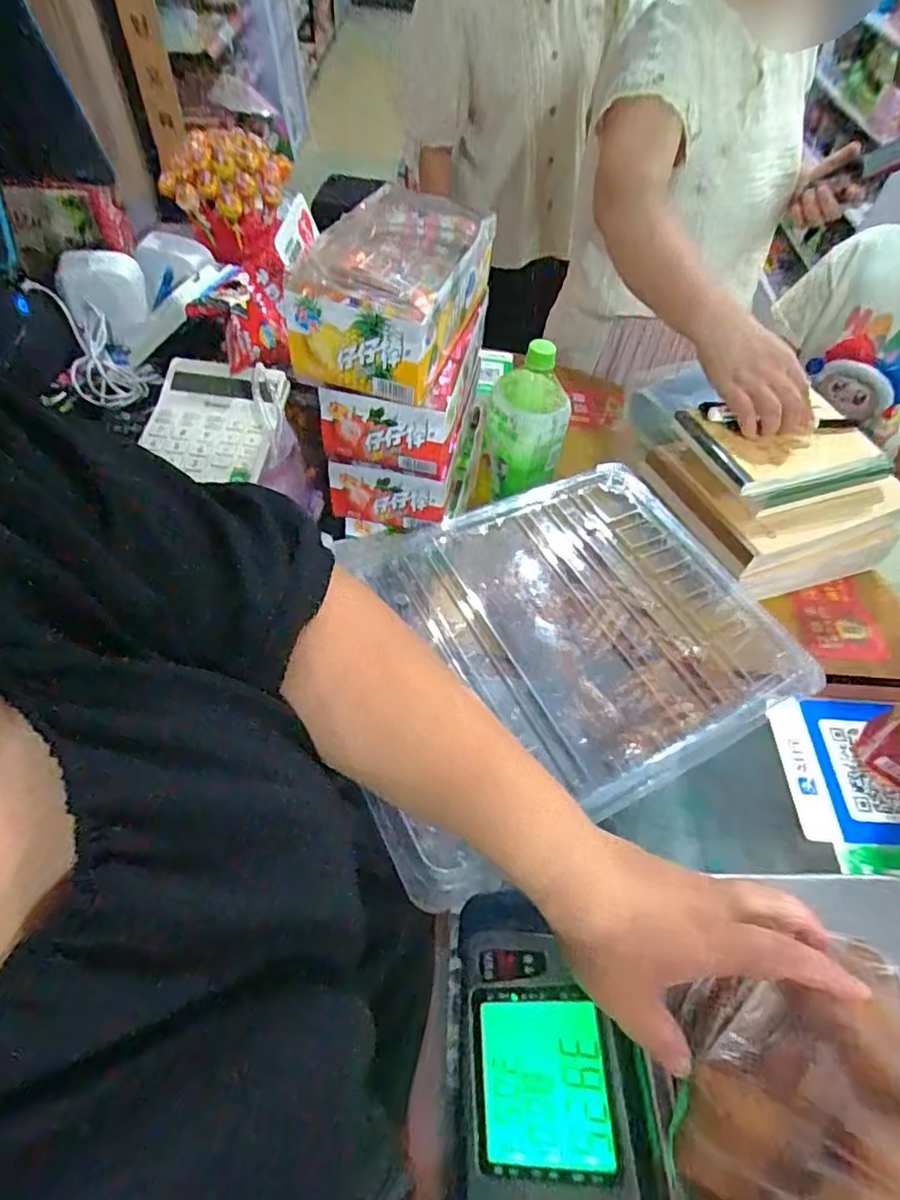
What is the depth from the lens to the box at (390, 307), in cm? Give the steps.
Edges: (391, 184), (391, 401)
Physical size parallel to the image plane: about 21.2 cm
Size in pixels = 401 - 184 = 217 px
Focal length: about 580 px
Distance = focal length * physical size / size in pixels = 580 * 21.2 / 217 = 56.7 cm
